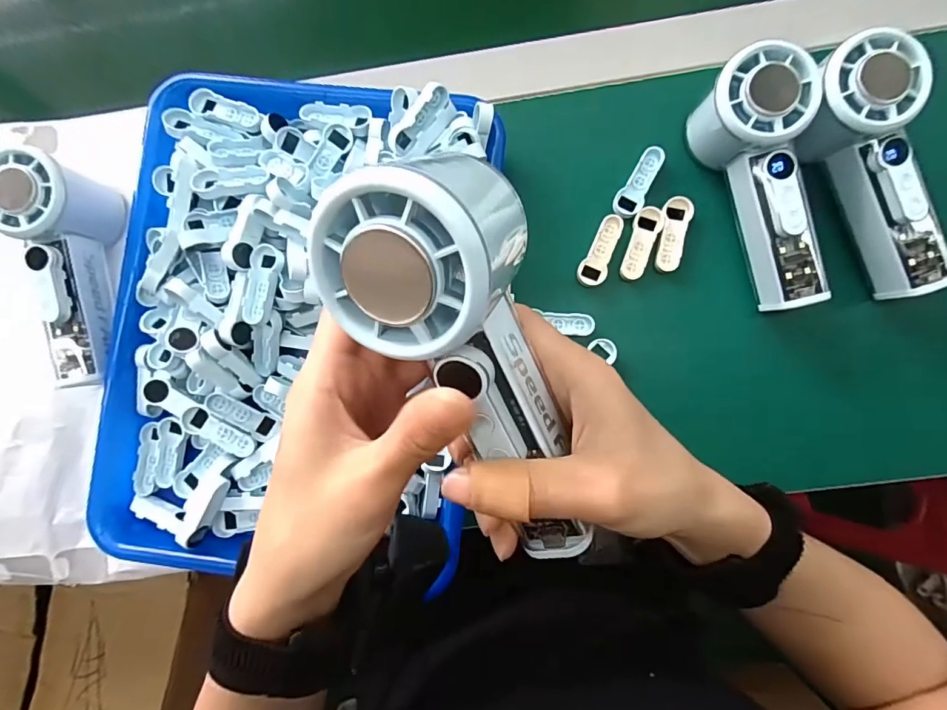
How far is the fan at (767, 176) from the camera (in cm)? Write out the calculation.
Opposite edges: (755, 42), (765, 312)
Actual size: about 16.8 cm
Size in the image = sqrt((765 - 755)^2 + (312 - 42)^2) = 270 px
Focal length: about 470 px
Depth = focal length * actual size / size in the image = 470 * 16.8 / 270 = 29.2 cm
